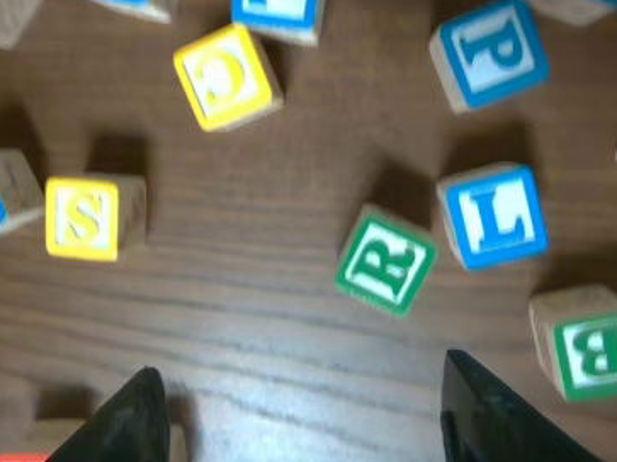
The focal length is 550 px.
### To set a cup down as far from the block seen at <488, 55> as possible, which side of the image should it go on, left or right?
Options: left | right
left

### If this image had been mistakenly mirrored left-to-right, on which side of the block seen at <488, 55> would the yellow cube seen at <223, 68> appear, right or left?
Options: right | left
right

